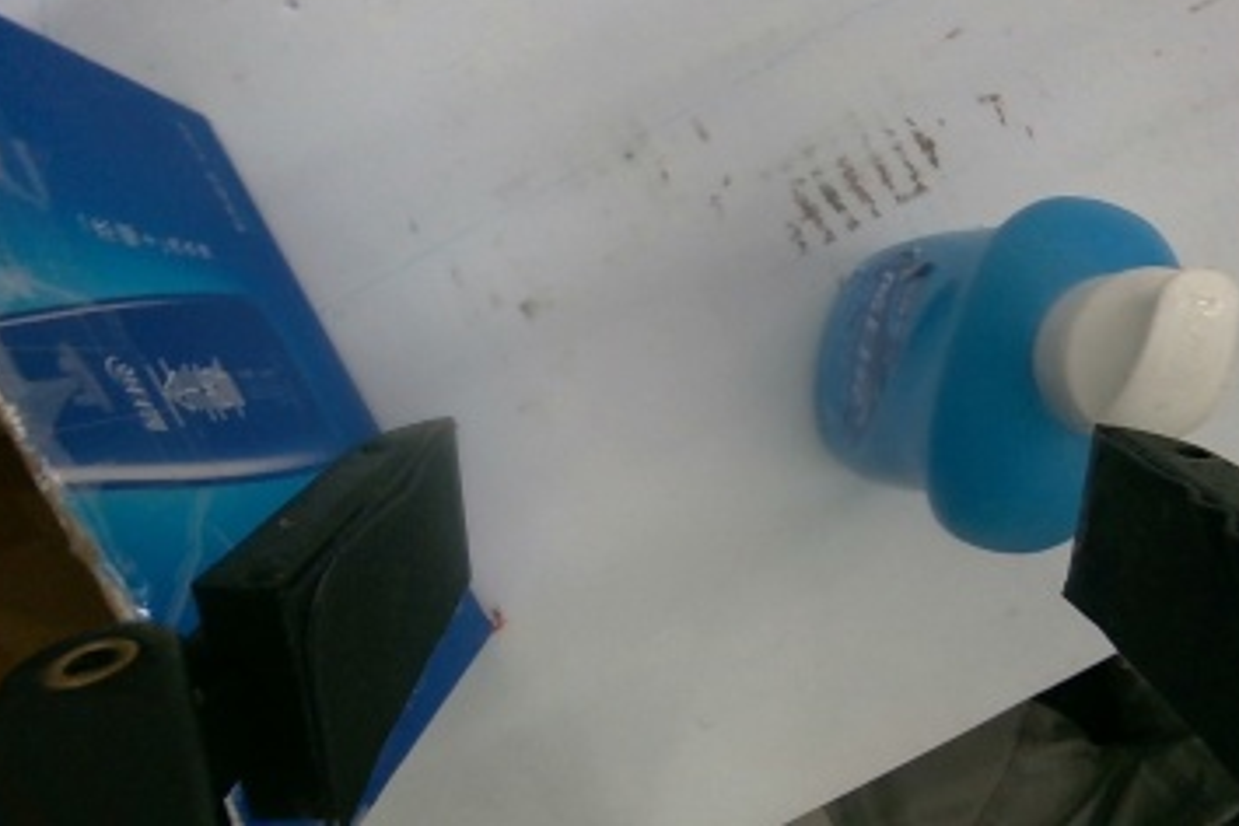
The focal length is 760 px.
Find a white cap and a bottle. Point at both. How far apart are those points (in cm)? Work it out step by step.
White cap: at (1135, 344), depth ~ 13.2 cm
Bottle: at (1020, 330), depth ~ 15.6 cm
Difference across the image ~ 1.1 cm
Depth difference = 15.6 - 13.2 = 2.4 cm
Straight-line distance = sqrt(difference across the image**2 + depth difference**2) = sqrt(1.1**2 + 2.4**2) = 2.6 cm
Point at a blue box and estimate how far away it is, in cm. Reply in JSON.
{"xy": [152, 365], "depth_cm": 20.2}
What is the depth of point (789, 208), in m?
0.320
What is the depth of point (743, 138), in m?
0.317
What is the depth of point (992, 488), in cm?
16.9
